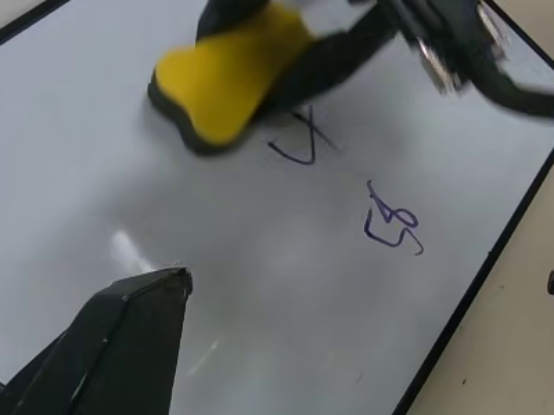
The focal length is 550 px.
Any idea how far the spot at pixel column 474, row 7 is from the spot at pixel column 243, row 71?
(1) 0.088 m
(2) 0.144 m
(1) 0.088 m

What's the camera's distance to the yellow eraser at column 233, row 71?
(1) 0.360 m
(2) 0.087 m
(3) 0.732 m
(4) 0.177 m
(4) 0.177 m

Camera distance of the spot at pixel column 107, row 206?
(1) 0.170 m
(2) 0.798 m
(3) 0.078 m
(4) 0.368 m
(1) 0.170 m

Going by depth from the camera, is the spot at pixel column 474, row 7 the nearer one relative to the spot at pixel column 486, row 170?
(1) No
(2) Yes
(2) Yes

